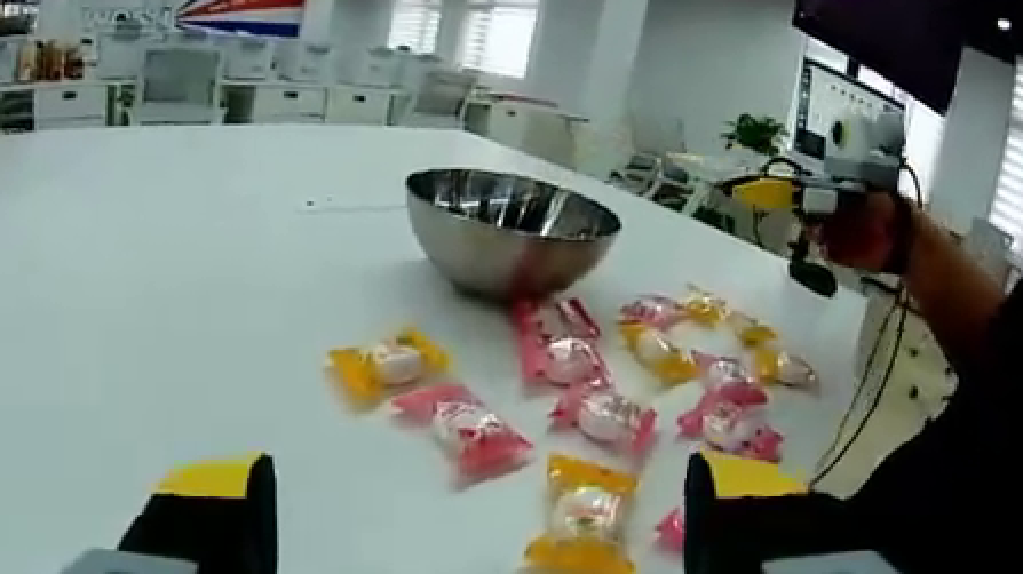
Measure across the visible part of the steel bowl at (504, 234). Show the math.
Real size ≈ 15.8 cm
Opposite edges: (411, 222), (602, 254)
Size in the image = √((602 − 411)² + (254 − 222)²) = 194 px
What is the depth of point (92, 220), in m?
0.405
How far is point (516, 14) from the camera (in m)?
5.420
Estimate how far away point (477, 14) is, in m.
5.751
